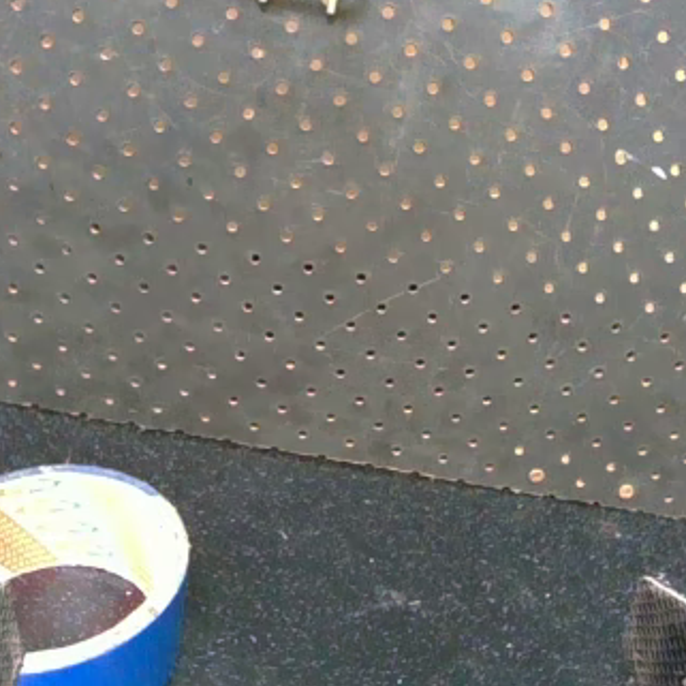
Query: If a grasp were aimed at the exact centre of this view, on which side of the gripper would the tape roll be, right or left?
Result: Left.
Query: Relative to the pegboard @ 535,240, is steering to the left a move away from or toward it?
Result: Away from.
